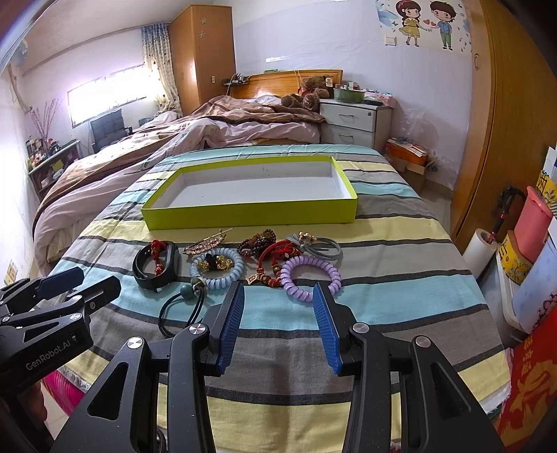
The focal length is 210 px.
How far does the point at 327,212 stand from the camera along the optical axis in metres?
0.240

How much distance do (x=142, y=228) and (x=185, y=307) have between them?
0.169 meters

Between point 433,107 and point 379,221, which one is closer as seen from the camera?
point 379,221

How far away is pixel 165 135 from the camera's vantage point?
118.8 cm

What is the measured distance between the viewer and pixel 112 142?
1.780 m

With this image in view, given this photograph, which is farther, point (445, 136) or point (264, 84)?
point (264, 84)

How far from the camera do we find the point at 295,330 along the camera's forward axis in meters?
0.149

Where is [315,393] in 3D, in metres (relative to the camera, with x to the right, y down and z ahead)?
(0.025, 0.103, 0.109)

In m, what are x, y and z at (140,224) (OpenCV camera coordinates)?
(-0.204, -0.014, 0.274)

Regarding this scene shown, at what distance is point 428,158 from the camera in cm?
119.3

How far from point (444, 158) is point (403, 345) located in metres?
1.717

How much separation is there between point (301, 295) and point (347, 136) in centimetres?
131.9

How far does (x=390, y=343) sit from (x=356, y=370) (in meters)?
0.019

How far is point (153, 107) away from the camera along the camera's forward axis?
2.208m

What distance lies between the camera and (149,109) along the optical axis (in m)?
2.182

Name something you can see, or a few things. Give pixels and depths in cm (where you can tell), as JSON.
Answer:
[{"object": "dark bead bracelet", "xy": [258, 242]}, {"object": "pale blue coil tie", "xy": [232, 277]}, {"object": "empty yellow-green tray", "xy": [251, 216], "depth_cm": 24.5}, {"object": "black band", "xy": [138, 268]}, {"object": "teal bead", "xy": [186, 293], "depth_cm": 17.3}, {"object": "pink bin", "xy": [533, 223]}]

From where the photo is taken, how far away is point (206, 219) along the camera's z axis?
0.816ft
